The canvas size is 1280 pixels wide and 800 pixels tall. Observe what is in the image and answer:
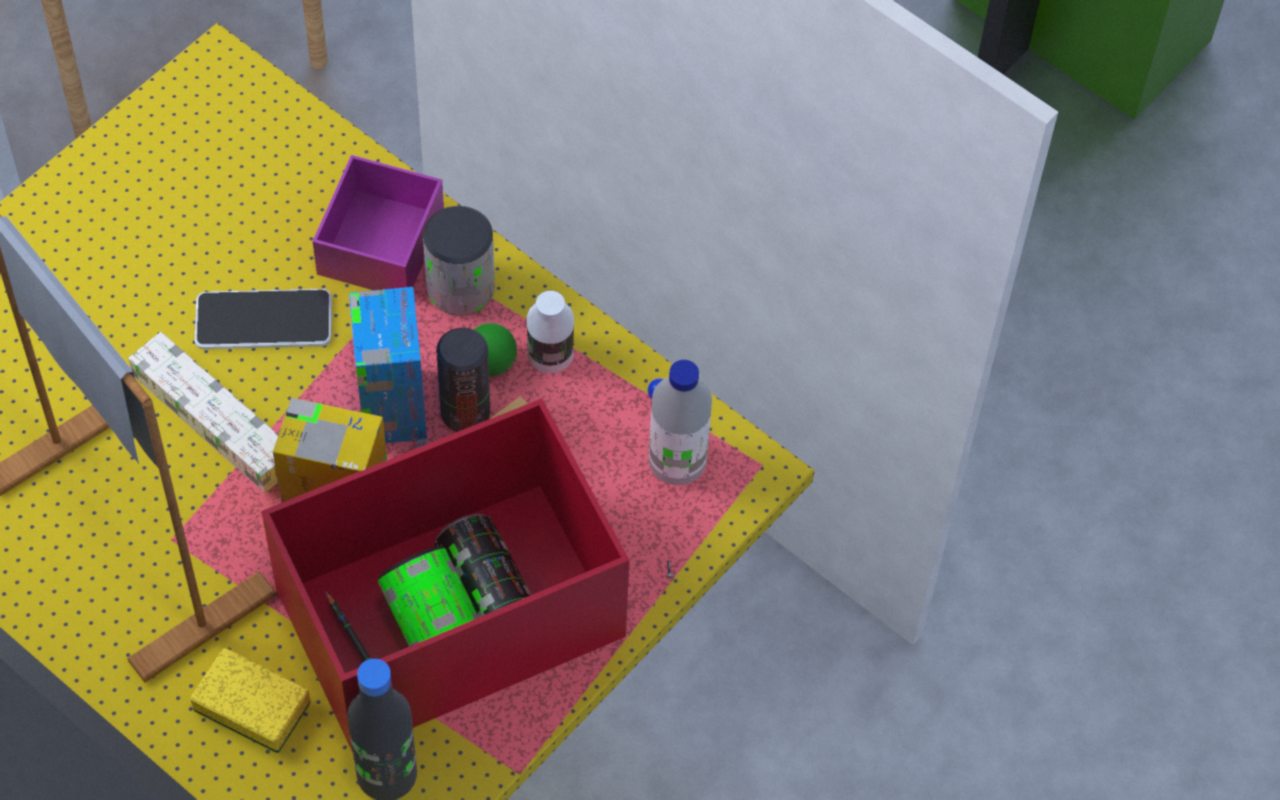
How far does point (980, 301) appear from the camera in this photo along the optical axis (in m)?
3.128

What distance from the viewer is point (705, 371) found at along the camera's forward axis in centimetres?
372.5

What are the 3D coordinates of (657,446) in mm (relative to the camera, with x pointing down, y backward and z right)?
(48, -2880, 18)

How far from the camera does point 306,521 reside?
2.755 meters

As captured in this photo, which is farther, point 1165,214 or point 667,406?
point 1165,214

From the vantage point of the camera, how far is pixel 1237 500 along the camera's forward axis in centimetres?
398.7

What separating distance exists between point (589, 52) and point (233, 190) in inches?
19.69

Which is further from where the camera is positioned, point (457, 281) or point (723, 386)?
point (723, 386)

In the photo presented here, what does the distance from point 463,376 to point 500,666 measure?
0.304 meters

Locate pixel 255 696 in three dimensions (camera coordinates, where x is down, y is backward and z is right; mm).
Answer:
(293, -2762, -380)

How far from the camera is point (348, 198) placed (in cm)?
308.1

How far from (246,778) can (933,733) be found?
130.6 centimetres

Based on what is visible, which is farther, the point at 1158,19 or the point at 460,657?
the point at 1158,19

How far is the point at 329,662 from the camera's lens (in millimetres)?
2654

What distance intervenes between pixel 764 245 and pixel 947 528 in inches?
18.59

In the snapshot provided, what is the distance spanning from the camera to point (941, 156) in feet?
9.791

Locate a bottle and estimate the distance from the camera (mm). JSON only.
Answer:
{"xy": [550, 333], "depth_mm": 2932}

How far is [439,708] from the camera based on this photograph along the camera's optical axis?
9.096 feet
